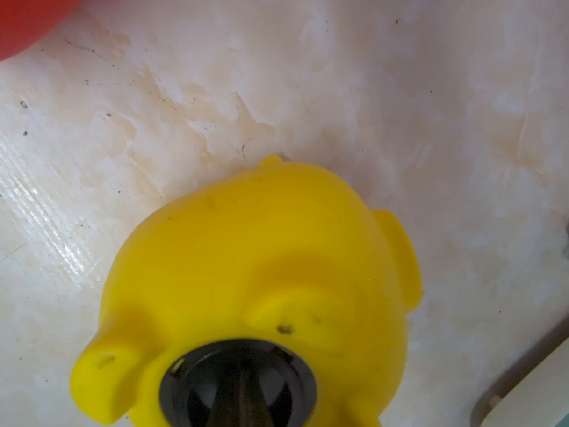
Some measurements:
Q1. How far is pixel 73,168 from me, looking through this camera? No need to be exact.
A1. 0.14 metres

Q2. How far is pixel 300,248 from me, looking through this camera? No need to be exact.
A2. 0.09 metres

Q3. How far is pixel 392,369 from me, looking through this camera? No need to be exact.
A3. 0.10 metres

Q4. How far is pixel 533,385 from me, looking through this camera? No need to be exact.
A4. 0.27 metres

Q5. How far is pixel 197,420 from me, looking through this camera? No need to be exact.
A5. 0.09 metres

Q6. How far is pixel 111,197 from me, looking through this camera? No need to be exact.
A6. 0.15 metres

